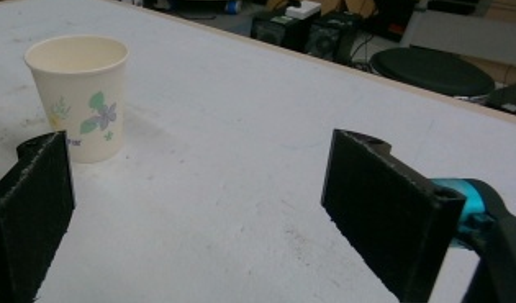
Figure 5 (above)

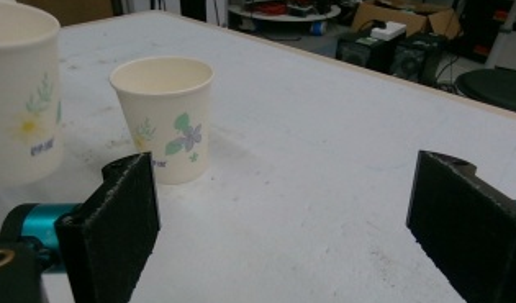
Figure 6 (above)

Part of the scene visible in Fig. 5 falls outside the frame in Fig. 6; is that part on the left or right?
Right.
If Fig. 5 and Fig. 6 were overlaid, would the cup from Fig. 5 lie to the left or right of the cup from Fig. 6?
Left.
